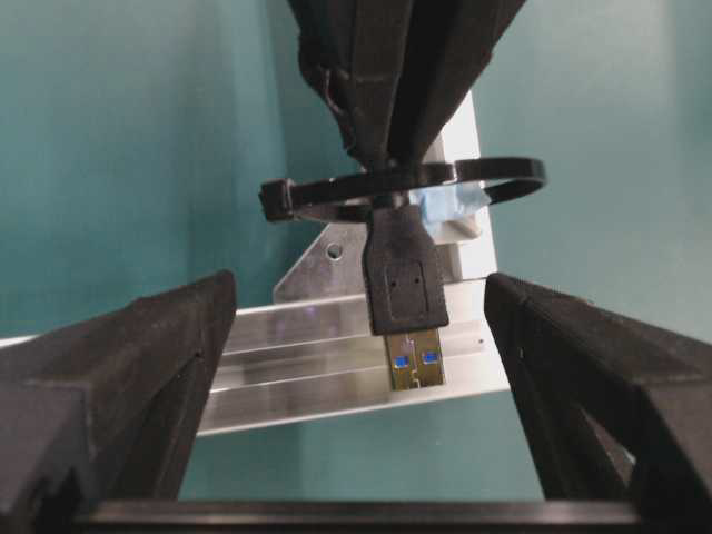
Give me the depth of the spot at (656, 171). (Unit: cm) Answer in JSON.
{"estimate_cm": 23.0}
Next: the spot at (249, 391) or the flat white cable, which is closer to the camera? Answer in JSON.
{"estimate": null}
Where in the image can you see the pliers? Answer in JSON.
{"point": null}
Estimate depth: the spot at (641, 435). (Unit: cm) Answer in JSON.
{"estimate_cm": 9.2}
